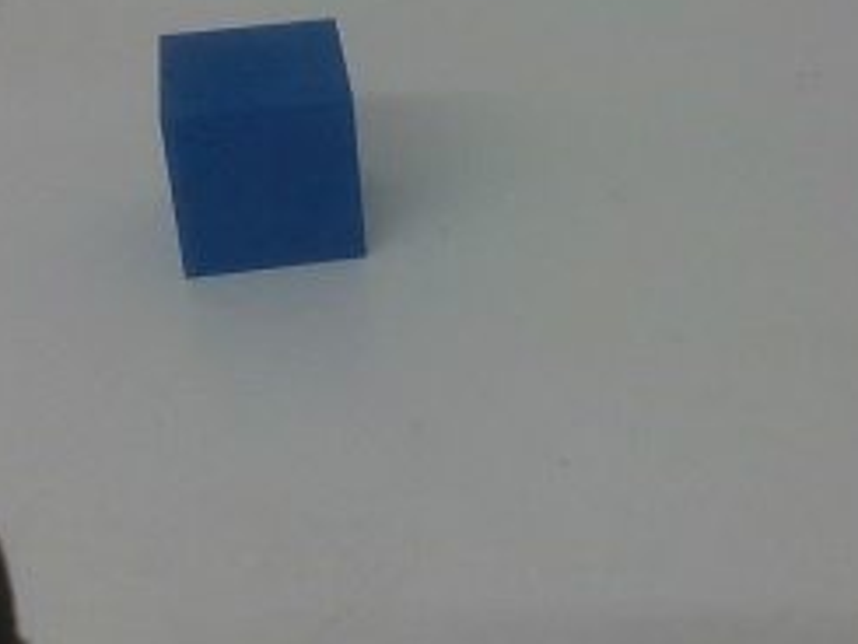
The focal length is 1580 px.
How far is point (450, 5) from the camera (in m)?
0.611
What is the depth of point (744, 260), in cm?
44.7
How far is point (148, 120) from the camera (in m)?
0.540
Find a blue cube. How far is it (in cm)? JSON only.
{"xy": [260, 110], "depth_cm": 42.1}
